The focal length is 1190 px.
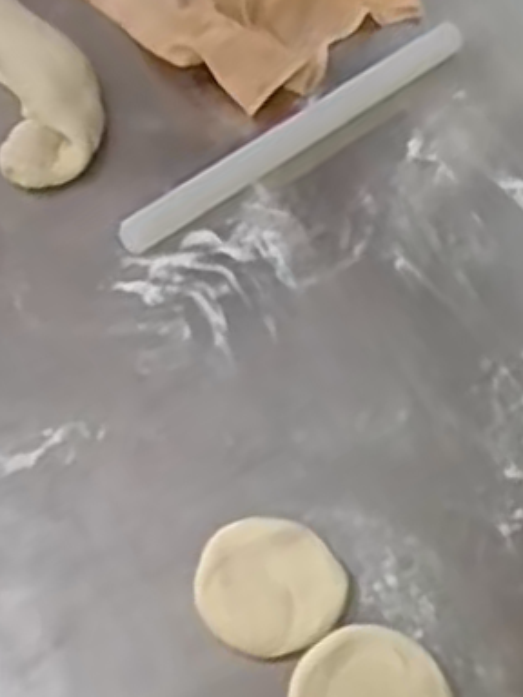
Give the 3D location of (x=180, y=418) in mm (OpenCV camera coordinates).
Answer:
(-54, 46, 792)

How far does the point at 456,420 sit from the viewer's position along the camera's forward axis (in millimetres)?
775

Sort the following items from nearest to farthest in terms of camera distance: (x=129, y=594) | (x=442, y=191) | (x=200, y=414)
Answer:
(x=129, y=594) < (x=200, y=414) < (x=442, y=191)

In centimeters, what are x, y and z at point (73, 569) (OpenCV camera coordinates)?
(-11.5, 13.4, 73.5)

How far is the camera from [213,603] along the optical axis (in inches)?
27.56

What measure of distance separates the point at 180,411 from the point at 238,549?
0.385 ft

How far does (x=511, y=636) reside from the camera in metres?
0.708

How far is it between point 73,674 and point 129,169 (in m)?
0.416

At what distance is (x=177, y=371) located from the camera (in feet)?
2.663

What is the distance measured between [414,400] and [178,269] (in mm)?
196

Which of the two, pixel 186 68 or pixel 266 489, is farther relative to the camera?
pixel 186 68

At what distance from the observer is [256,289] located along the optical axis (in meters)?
0.843

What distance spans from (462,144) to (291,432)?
296 mm

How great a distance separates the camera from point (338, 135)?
0.923 meters

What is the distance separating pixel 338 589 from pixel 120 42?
50.9 cm

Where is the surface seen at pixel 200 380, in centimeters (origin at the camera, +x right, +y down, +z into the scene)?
(-4.1, 2.1, 80.8)

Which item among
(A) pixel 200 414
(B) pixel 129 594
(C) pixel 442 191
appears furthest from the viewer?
(C) pixel 442 191

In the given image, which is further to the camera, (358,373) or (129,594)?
(358,373)

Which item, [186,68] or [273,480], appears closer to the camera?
[273,480]

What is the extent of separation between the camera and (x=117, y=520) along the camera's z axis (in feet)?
2.462

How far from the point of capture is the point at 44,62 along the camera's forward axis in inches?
36.46

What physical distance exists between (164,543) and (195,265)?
0.700ft

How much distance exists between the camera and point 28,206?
902 millimetres
